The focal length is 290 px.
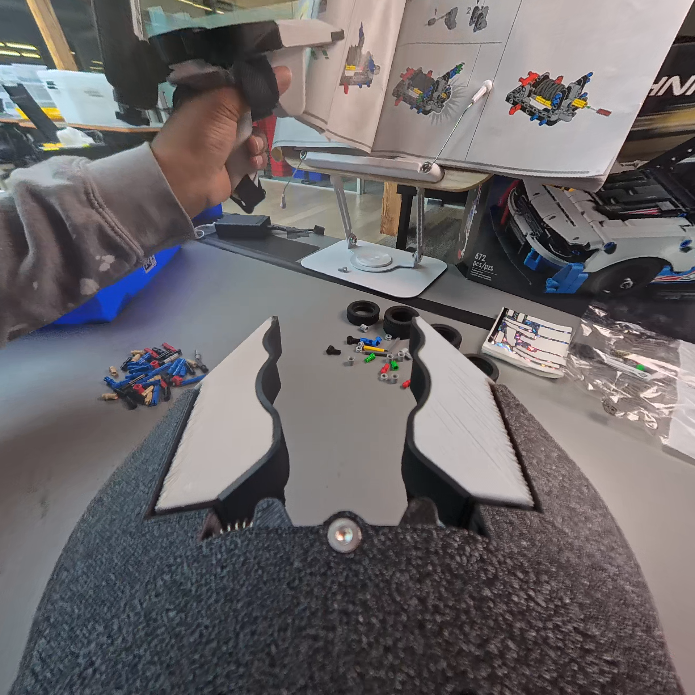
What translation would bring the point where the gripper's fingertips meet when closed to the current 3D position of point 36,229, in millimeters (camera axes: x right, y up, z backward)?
(-220, 69, -54)

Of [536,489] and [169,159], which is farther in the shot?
[169,159]

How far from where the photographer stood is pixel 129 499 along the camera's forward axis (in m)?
0.06

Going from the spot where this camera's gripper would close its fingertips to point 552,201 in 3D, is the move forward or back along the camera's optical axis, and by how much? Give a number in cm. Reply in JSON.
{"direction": "forward", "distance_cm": 20.4}

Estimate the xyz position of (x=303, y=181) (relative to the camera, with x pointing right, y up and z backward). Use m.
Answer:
(-0.710, 2.695, -4.746)

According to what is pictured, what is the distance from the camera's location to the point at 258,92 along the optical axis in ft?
0.79

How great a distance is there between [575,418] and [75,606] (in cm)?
33.1

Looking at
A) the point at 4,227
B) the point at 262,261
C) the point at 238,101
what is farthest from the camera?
the point at 262,261

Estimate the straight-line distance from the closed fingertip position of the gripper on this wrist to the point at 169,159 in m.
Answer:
0.22

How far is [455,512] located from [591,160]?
0.35 meters

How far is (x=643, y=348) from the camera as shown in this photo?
315 millimetres

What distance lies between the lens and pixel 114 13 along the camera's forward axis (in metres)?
0.20

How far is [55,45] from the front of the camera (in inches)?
140.33

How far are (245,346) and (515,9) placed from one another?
42.4cm

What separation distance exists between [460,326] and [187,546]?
372 millimetres

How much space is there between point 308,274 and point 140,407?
1.026 ft

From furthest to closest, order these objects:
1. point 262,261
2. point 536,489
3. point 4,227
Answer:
point 262,261 → point 4,227 → point 536,489

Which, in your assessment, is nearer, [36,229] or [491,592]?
[491,592]

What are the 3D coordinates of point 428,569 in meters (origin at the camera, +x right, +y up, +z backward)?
(0.013, -0.036, -0.047)

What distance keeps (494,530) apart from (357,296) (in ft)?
1.29

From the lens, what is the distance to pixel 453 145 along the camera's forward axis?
0.33 meters

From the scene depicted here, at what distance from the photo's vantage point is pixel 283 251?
56.9cm

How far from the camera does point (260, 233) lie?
62.1cm

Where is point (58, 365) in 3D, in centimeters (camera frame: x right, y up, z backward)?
(-30.9, -2.0, -31.2)

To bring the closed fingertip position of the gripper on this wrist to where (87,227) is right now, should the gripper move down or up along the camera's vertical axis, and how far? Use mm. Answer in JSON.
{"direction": "up", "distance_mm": 76}

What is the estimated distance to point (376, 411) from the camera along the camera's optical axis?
0.27m

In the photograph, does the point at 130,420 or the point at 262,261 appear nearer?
the point at 130,420
